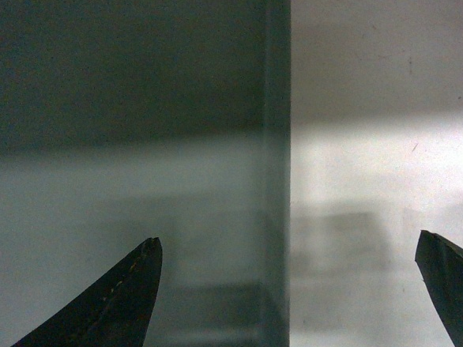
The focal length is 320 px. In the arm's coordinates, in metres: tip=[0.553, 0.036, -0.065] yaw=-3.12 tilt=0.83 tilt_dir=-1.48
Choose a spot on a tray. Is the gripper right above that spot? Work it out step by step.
Tray: at (133, 97)
Where the gripper would land: (287, 250)
Error right in the picture: about -0.062 m
Error up in the picture: about 0.060 m
Picture right, in the arm's axes = (cos(yaw), sin(yaw)) = (cos(-3.12), sin(-3.12)) = (-1.000, -0.022)
Picture up, in the arm's axes = (-sin(yaw), cos(yaw)) = (0.022, -1.000)
Move = error right * picture right + error up * picture up = -0.062 * (-1.000, -0.022) + 0.060 * (0.022, -1.000) = (0.063, -0.059) m
New position = tip + move = (0.553, 0.036) + (0.063, -0.059) = (0.616, -0.023) m
Distance to move = sqrt(0.063^2 + (-0.059)^2) = 0.086 m
Lined up (within 0.02 m)? 0.086 >= 0.02, so no
